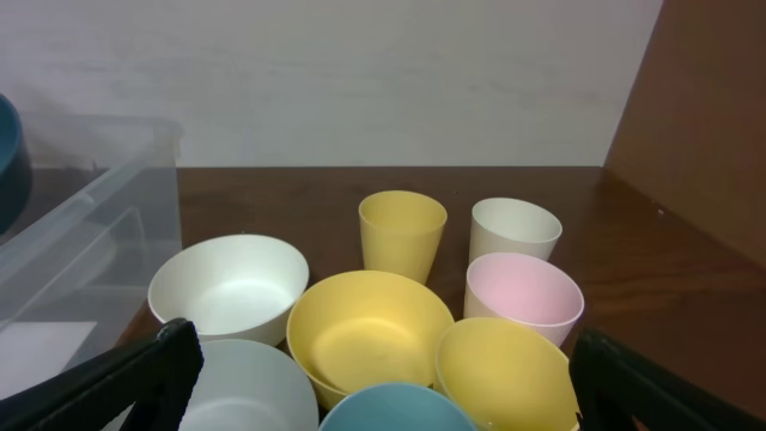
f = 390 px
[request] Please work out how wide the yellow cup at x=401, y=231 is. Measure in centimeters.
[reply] 6.9 cm.
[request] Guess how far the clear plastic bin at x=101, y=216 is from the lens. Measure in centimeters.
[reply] 25.7 cm.
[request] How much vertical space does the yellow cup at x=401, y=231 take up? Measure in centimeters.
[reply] 8.5 cm.
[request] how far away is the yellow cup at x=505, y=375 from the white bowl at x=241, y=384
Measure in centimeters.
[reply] 17.3 cm.
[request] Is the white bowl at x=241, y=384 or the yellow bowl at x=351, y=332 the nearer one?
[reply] The white bowl.
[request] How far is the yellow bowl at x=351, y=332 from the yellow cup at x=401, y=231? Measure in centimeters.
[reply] 10.9 cm.
